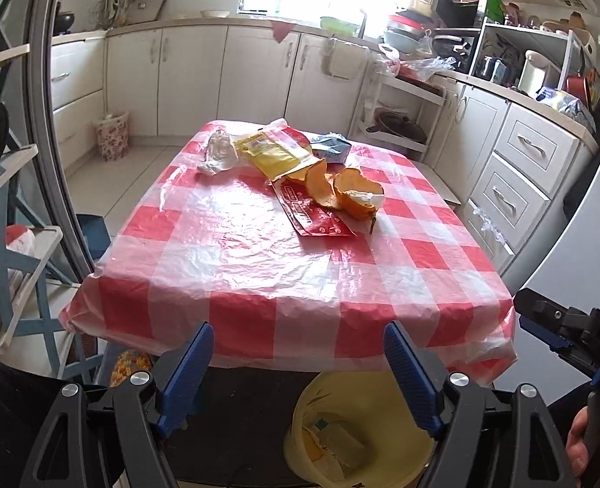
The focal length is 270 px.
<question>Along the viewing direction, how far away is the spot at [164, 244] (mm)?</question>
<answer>241 millimeters</answer>
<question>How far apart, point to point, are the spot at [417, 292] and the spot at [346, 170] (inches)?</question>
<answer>8.0 inches</answer>
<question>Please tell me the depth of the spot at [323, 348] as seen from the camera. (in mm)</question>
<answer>223 millimeters</answer>
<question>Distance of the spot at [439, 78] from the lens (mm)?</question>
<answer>1067 millimeters</answer>
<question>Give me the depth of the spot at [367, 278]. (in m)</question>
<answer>0.265 meters</answer>
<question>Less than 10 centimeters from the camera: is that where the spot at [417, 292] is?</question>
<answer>no</answer>
